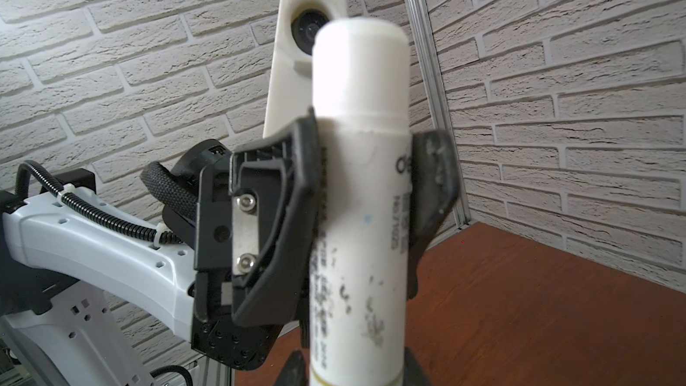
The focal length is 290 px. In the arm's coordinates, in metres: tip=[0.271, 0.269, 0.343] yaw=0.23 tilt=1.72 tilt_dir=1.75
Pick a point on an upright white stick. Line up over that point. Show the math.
Upright white stick: at (361, 213)
Going straight down, the gripper lands at: (345, 364)
Gap right in the picture ≈ 0.022 m
Gap up in the picture ≈ -0.017 m (as if seen from straight overhead; perspective puts the point's pixel above the landing spot)
Picture right, in the arm's axes = (cos(yaw), sin(yaw)) = (cos(0.23), sin(0.23)) = (0.974, 0.228)
Picture up, in the arm's axes = (-sin(yaw), cos(yaw)) = (-0.228, 0.974)
Move = gap right × picture right + gap up × picture up = 0.022 × (0.974, 0.228) + (-0.017) × (-0.228, 0.974) = (0.025, -0.012) m
Goal = tip + move = (0.271, 0.269) + (0.025, -0.012) = (0.296, 0.257) m
Length of the move = √(0.025² + (-0.012)²) = 0.028 m
Lined up already (within 0.02 m)? 0.028 ≥ 0.02, so no
